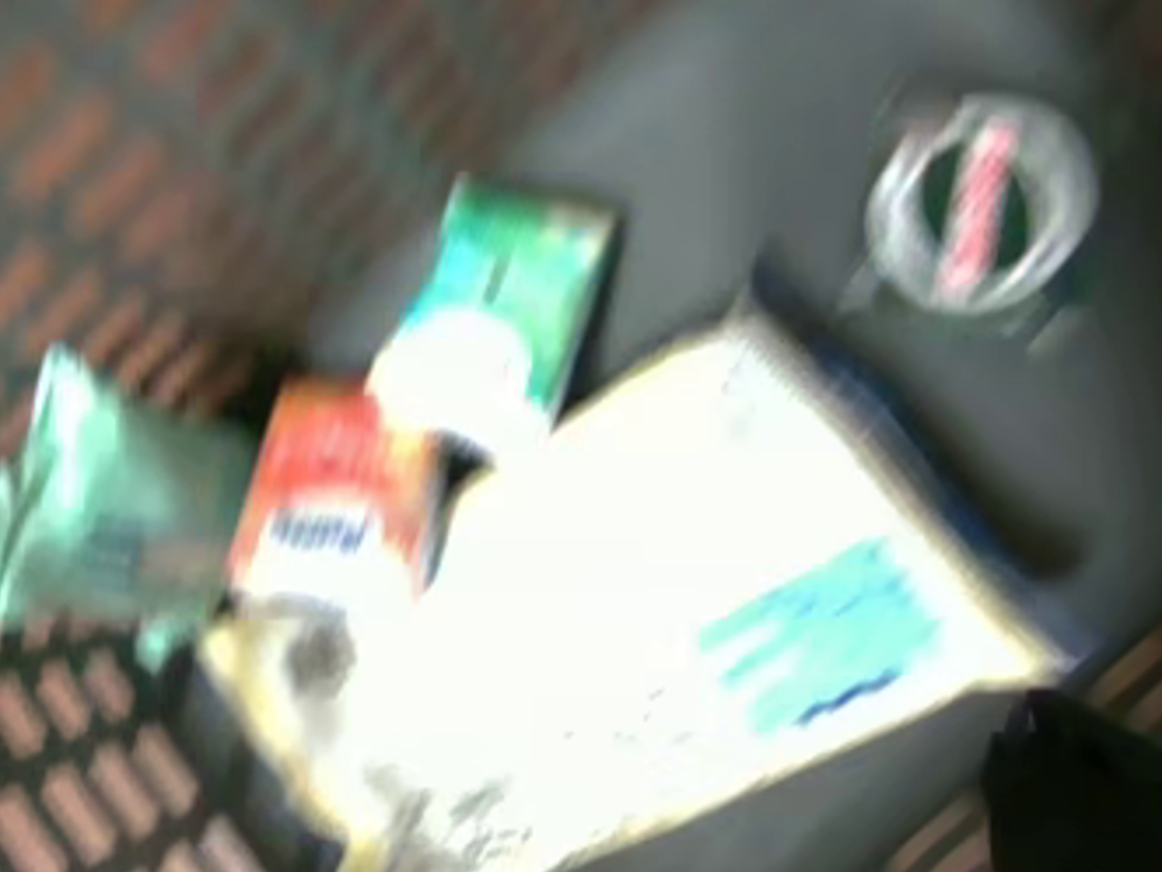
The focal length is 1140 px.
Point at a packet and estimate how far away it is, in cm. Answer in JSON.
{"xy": [477, 355], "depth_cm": 34.7}
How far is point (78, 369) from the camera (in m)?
0.301
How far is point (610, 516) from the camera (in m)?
0.321
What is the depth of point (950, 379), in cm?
34.0
